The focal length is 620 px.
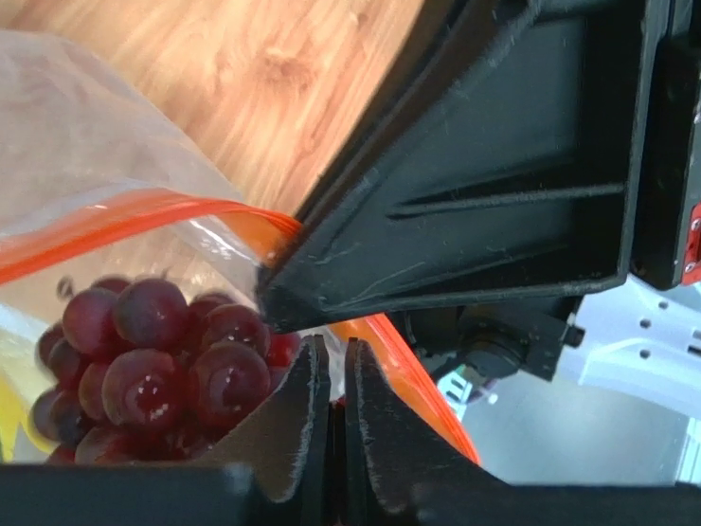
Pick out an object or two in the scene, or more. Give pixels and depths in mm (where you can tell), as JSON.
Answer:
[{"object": "grapes", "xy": [154, 373], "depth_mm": 150}, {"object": "orange-red zipper", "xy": [12, 253]}]

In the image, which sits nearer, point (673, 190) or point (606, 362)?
point (673, 190)

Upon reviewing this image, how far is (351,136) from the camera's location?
0.14 metres

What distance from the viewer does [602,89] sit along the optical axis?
12.5cm

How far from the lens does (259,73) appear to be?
425 mm

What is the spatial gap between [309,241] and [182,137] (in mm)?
286

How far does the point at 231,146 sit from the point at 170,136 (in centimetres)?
4.5

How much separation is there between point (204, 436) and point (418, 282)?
2.53 inches

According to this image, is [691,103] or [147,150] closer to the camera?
[691,103]

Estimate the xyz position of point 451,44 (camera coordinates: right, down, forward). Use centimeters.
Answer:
(2.0, -4.4, 12.4)

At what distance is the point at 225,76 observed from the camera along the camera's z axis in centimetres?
41.0

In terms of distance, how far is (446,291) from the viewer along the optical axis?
0.14 m

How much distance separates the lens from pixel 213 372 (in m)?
0.15

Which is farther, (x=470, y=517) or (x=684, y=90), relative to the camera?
(x=684, y=90)

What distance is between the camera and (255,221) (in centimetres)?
13.9

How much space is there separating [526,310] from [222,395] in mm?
260

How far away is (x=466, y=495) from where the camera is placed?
0.03 metres

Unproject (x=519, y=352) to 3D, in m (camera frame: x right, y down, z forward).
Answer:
(0.104, 0.055, 0.381)
